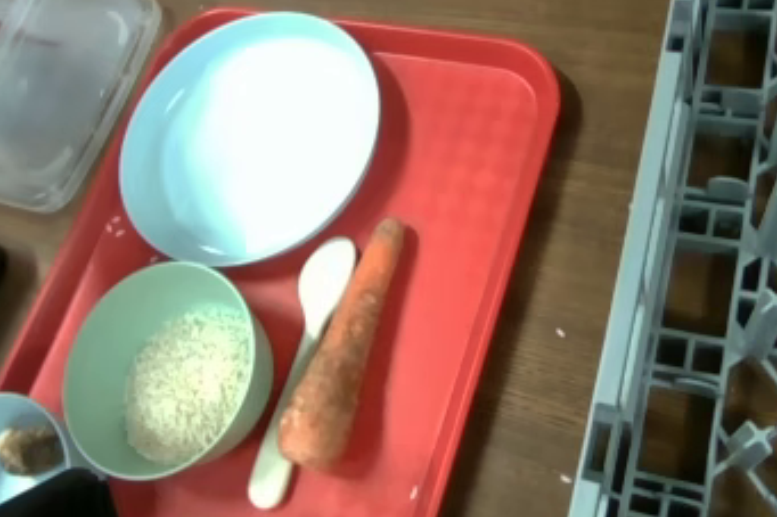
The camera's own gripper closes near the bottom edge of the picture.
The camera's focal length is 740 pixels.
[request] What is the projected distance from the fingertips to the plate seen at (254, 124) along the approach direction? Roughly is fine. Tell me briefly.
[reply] Approximately 412 millimeters.
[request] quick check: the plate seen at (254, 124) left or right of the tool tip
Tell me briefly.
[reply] From what I can see, left.
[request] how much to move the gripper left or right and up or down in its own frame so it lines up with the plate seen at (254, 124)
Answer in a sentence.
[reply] To line the gripper up with the plate seen at (254, 124) in its own frame, it should move 140 millimeters left and 66 millimeters down.
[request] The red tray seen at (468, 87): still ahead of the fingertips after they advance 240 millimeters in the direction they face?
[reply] yes
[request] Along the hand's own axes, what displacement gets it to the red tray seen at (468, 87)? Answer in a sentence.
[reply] Move 4 millimeters right, 37 millimeters down and 392 millimeters forward.
